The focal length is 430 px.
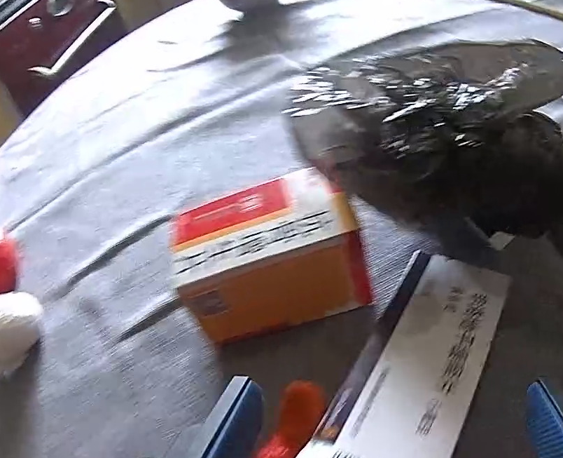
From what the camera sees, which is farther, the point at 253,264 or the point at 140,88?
the point at 140,88

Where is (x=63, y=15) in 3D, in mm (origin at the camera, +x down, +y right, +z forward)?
(-463, -506, 771)

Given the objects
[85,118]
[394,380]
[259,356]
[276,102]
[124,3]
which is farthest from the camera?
[124,3]

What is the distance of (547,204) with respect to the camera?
134 millimetres

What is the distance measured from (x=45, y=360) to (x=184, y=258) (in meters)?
0.137

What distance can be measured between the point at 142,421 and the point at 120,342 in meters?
0.050

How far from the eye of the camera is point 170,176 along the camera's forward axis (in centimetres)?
30.5

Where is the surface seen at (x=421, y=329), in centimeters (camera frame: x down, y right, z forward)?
(3.8, 5.2, 15.1)

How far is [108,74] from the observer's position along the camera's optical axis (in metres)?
0.510

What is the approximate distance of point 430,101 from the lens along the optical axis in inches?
5.61

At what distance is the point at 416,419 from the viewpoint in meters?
0.126

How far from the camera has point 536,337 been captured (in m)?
0.157

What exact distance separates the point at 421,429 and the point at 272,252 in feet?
0.284

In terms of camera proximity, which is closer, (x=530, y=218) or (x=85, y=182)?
(x=530, y=218)

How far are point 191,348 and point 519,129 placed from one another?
177 millimetres

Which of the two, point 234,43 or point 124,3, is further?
point 124,3

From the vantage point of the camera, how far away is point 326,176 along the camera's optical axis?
5.96 inches

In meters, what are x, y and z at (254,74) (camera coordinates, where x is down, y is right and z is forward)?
(-0.139, -0.030, 0.375)

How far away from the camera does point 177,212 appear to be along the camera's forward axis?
10.86 inches

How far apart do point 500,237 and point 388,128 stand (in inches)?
3.68

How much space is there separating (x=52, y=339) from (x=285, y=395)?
0.583ft

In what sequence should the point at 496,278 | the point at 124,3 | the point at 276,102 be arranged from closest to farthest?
1. the point at 496,278
2. the point at 276,102
3. the point at 124,3

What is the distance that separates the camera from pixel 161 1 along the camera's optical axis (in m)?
1.362
